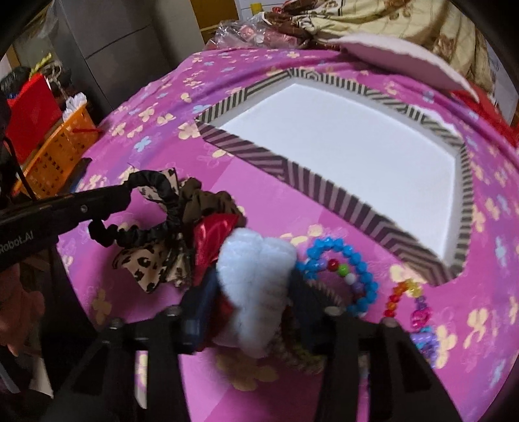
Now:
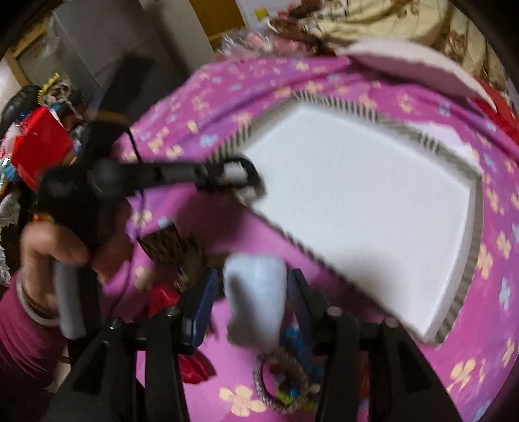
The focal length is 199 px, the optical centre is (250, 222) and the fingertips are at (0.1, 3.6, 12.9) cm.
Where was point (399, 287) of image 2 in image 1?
[403, 227]
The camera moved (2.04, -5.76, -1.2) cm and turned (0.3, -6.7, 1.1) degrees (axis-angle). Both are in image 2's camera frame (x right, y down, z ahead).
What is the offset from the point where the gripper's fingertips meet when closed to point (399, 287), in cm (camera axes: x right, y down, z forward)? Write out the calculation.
Same point in image 1: (403, 227)
Lens distortion: too large to triangulate
Depth by eye ≈ 14.0 cm
Right of the camera ≈ 14.0 cm
Down from the camera ≈ 6.1 cm
Offset = (right, down, depth) − fingertips = (14.0, 6.1, 14.0) − (0.1, 3.6, 12.9) = (13.9, 2.5, 1.1) cm
Is that point where the fingertips would close? no
